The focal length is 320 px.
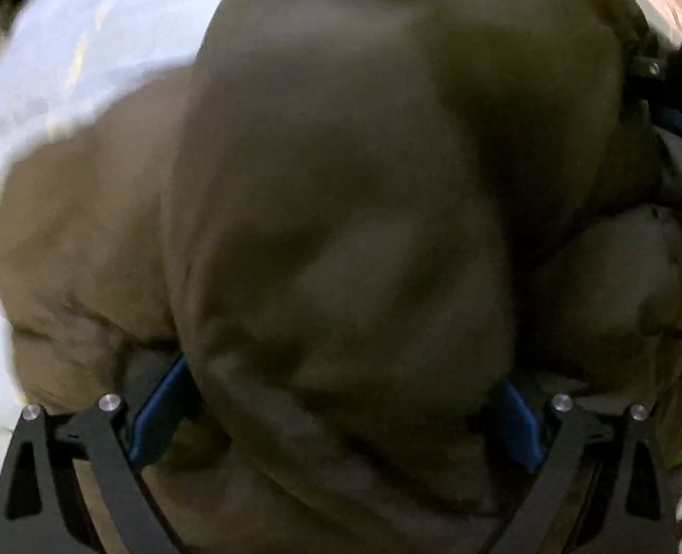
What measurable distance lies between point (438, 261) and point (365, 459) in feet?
0.183

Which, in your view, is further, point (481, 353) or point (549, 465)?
point (481, 353)

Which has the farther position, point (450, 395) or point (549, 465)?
point (450, 395)

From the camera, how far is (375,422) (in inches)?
3.06

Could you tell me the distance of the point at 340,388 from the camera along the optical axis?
7.7 centimetres

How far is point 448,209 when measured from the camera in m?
0.068

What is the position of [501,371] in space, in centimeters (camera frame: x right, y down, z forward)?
(4.7, 2.8, 8.1)

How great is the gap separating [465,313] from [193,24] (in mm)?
241

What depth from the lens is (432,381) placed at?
0.250ft

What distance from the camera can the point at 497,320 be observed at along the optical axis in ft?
0.255

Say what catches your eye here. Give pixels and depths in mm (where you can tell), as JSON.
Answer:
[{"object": "blue checked bed sheet", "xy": [89, 27]}, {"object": "large brown padded jacket", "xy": [333, 208], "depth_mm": 68}]

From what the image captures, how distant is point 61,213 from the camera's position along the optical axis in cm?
11.3

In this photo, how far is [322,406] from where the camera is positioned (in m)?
0.079

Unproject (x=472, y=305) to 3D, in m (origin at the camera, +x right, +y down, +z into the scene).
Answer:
(0.033, 0.008, 0.075)

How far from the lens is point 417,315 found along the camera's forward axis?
2.86 inches

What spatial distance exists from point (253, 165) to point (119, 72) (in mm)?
202

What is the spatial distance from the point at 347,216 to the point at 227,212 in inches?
1.12
